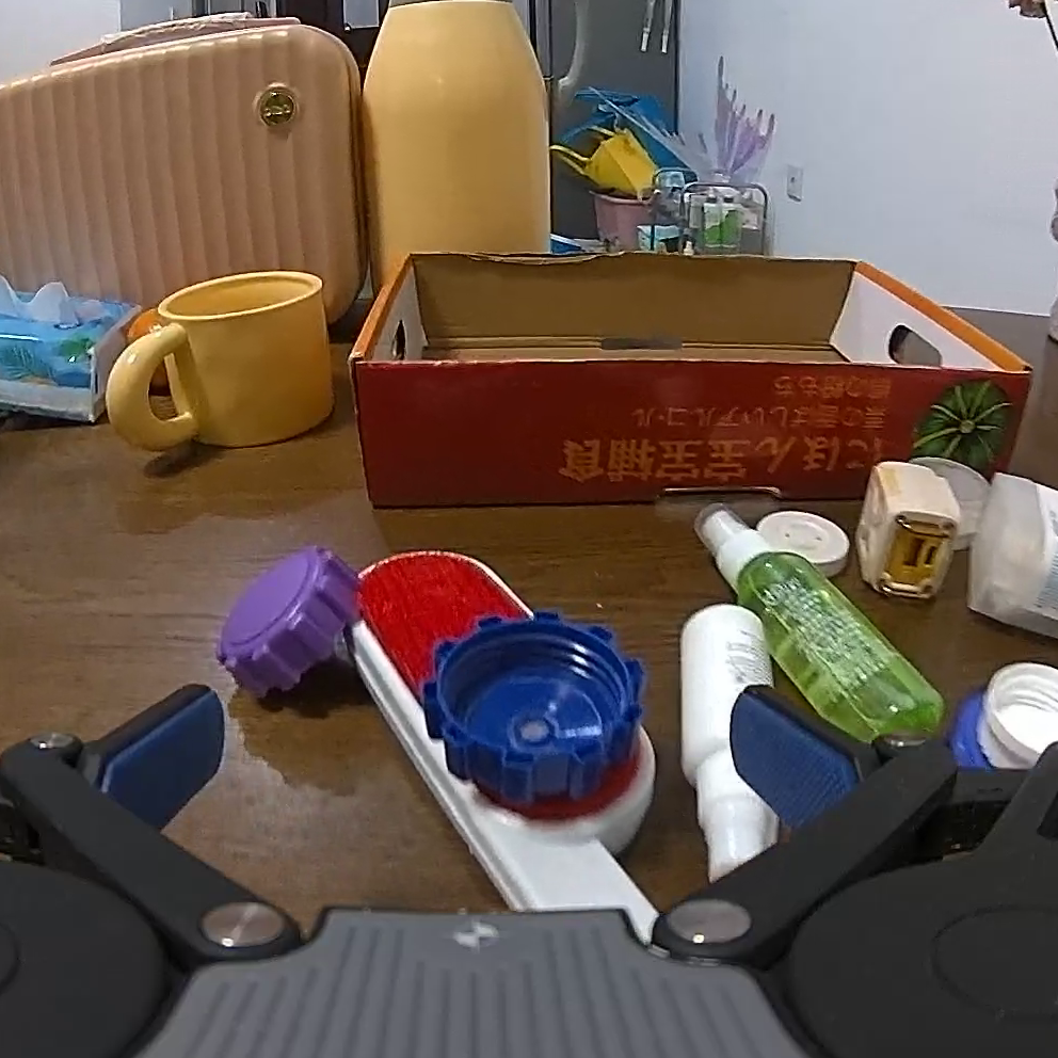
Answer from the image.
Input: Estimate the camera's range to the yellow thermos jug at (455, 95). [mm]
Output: That's 498 mm.
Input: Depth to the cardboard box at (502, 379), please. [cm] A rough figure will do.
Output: 33 cm from the camera.
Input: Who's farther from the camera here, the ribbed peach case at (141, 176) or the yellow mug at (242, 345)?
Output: The ribbed peach case sits farther back.
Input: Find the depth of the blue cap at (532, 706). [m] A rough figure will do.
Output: Around 0.20 m.
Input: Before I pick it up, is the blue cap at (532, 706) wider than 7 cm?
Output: No
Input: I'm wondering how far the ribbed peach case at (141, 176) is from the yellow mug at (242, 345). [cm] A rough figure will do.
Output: About 22 cm apart.
